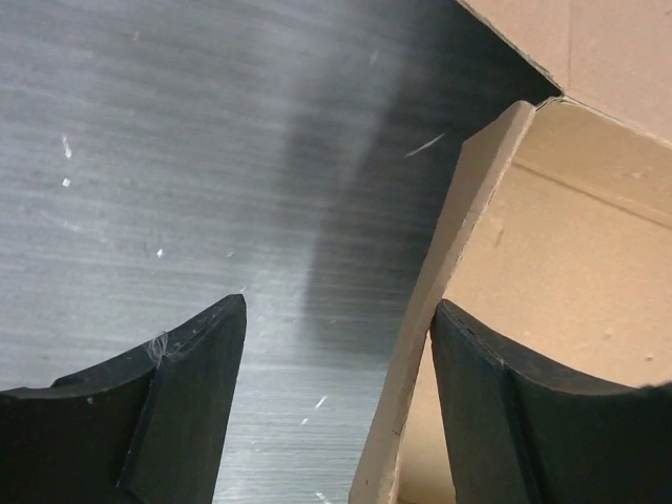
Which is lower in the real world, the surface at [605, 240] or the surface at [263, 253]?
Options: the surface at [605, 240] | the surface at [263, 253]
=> the surface at [263, 253]
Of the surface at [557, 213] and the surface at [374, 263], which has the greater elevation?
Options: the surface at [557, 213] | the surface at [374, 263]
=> the surface at [557, 213]
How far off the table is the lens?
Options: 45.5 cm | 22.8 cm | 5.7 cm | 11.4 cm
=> 22.8 cm
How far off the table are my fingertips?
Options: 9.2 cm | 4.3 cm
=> 9.2 cm
